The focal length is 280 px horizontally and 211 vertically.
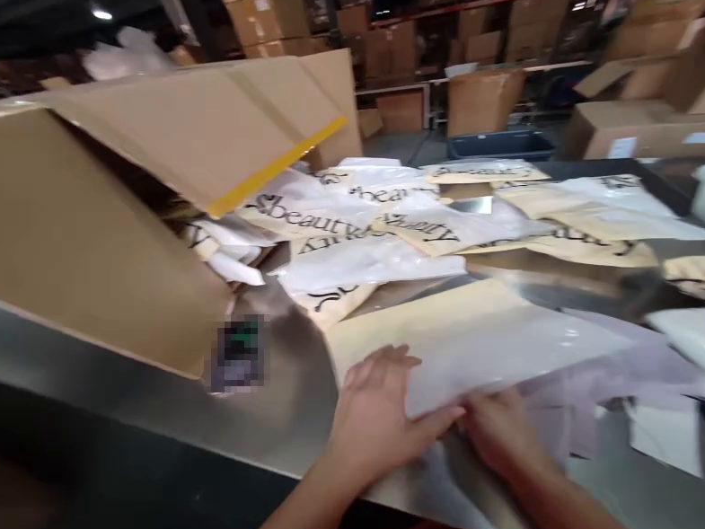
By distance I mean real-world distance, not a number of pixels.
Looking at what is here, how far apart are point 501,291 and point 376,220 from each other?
15.73 inches

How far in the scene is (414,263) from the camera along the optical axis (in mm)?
561

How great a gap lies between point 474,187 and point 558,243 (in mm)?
431

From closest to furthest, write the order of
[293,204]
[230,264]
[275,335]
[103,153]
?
[103,153] < [230,264] < [275,335] < [293,204]

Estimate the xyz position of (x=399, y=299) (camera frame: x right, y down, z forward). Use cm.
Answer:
(9.5, 9.4, 58.3)

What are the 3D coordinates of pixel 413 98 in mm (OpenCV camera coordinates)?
(773, -2797, 3493)

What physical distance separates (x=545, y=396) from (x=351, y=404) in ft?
0.77

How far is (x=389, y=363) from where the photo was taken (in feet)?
0.99

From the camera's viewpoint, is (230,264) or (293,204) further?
(293,204)

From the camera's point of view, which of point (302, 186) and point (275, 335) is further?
point (302, 186)

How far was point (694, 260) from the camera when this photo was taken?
0.38 meters

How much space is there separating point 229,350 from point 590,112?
7.391 feet

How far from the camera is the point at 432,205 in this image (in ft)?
2.63

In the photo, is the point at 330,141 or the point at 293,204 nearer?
the point at 293,204

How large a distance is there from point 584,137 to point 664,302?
61.77 inches

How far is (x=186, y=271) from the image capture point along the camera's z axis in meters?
0.49

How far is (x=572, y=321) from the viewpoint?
1.424ft

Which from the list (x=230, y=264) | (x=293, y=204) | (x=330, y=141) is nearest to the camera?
(x=230, y=264)

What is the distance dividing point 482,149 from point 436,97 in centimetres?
288.0

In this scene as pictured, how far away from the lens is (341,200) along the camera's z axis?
80.9cm

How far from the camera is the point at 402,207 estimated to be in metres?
0.82

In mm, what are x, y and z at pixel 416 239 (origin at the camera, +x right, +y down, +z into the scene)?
(134, -69, 595)

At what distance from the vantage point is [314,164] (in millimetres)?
963
